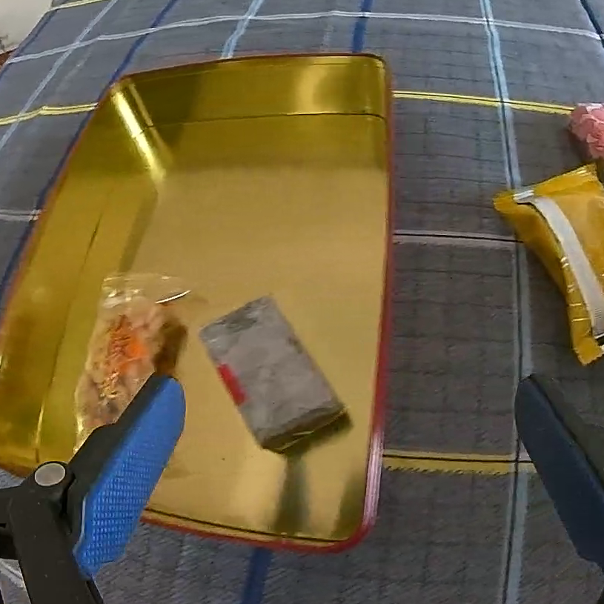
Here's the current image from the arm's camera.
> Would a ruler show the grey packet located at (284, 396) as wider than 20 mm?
Yes
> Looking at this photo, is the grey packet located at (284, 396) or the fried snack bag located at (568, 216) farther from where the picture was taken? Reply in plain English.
The fried snack bag is more distant.
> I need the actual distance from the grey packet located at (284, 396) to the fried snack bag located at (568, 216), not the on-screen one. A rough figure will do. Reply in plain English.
Roughly 154 mm in a straight line.
